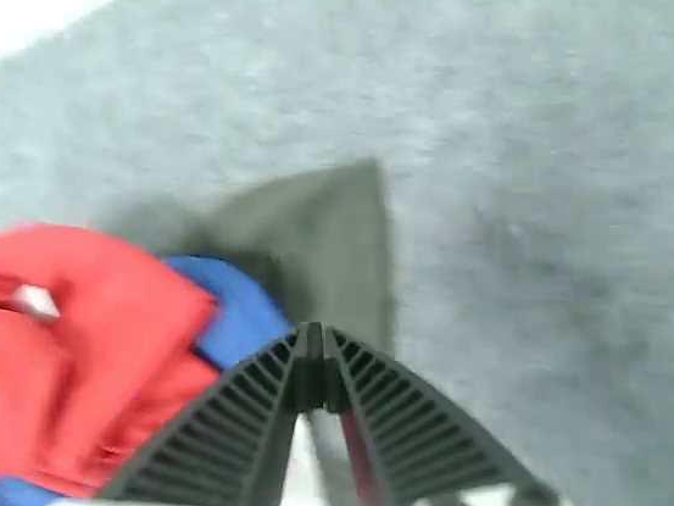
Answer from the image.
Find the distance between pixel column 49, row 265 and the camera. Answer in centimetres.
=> Around 25.2 centimetres.
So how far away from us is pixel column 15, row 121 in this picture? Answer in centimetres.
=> The camera is 38.8 centimetres from pixel column 15, row 121.
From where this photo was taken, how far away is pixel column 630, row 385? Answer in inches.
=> I'd estimate 9.4 inches.
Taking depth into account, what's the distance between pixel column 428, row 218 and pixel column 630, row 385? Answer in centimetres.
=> My estimate is 11.9 centimetres.
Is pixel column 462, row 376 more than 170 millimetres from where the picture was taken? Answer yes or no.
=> yes
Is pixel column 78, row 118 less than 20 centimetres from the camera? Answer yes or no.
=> no
